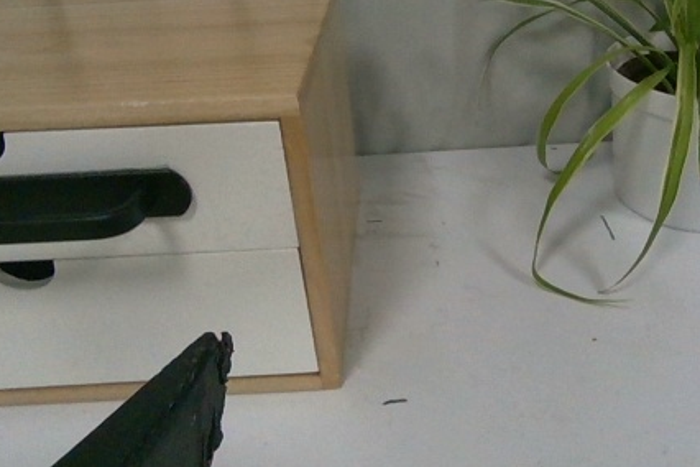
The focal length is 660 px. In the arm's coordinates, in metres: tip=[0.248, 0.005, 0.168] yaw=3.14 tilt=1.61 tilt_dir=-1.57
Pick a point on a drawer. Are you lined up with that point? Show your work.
Drawer: at (240, 196)
Going straight down, the gripper lands: below the image
Offset right in the image ≈ -0.104 m
Offset up in the image ≈ 0.231 m
Image right, in the arm's axes = (cos(yaw), sin(yaw)) = (cos(3.14), sin(3.14)) = (-1.000, 0.002)
Image up, in the arm's axes = (-sin(yaw), cos(yaw)) = (-0.002, -1.000)
Move = offset right · image right + offset up · image up = -0.104 · (-1.000, 0.002) + 0.231 · (-0.002, -1.000) = (0.104, -0.231) m
New position = tip + move = (0.248, 0.005) + (0.104, -0.231) = (0.352, -0.226) m
Length of the move = √(0.104² + (-0.231)²) = 0.253 m
Lined up (within 0.02 m)? 0.253 ≥ 0.02, so no
